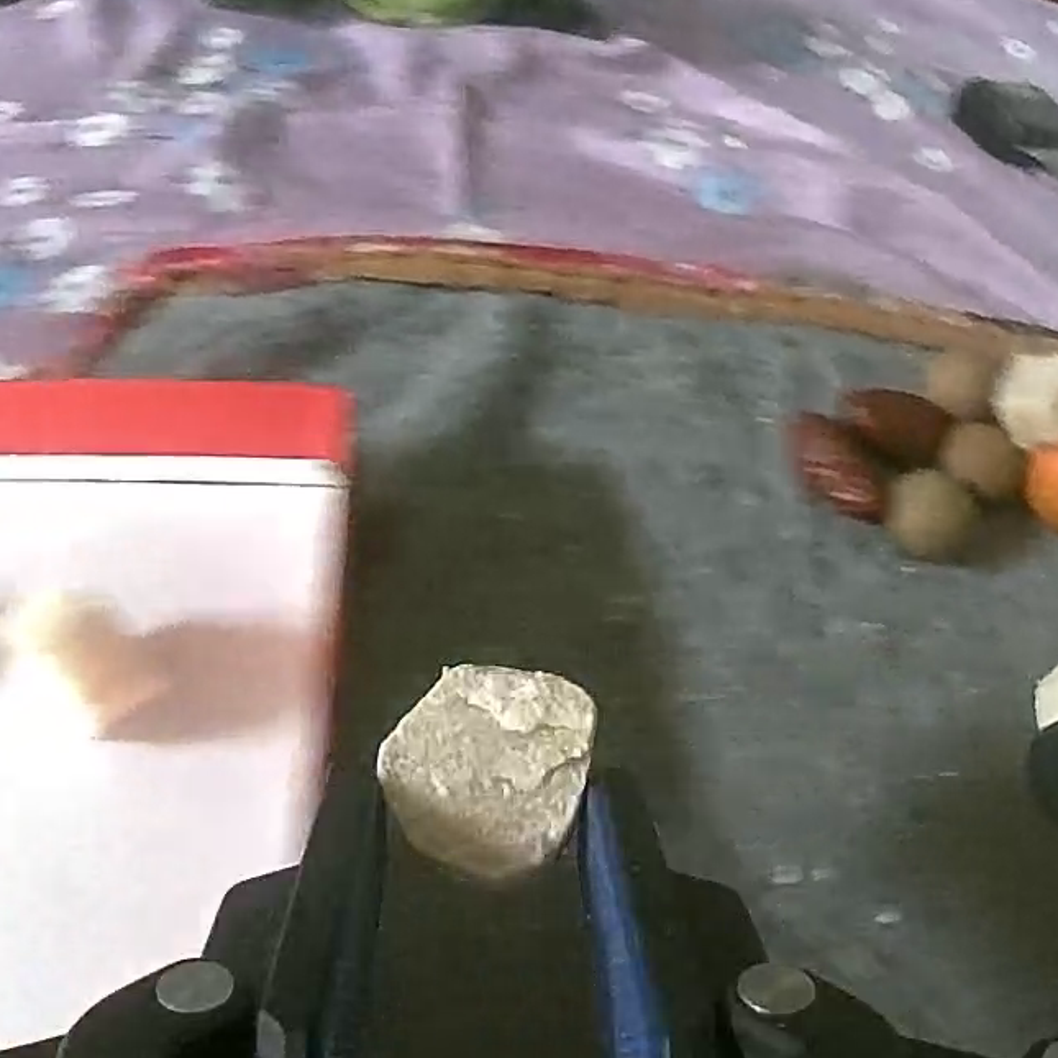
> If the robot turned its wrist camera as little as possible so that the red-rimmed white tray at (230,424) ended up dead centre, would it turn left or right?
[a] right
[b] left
b
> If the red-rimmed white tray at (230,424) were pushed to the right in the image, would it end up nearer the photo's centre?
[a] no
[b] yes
b
